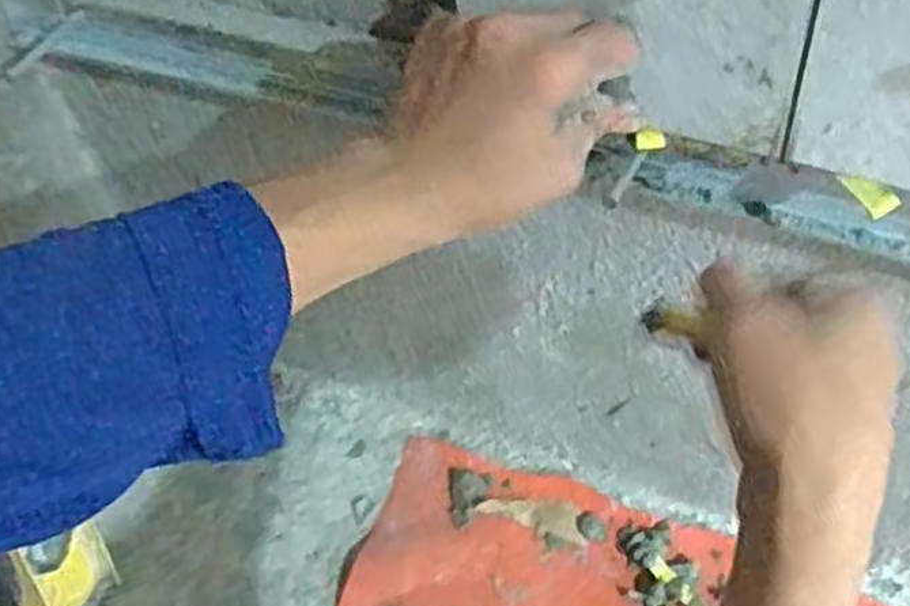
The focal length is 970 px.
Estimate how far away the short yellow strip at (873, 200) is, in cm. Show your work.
Edges: (842, 175), (882, 219)
Physical size ≈ 2.5 cm
Apparent size = √((882 − 842)² + (219 − 175)²) = 59 px
Depth = focal length × physical size / apparent size = 970 × 2.5 / 59 = 41.1 cm
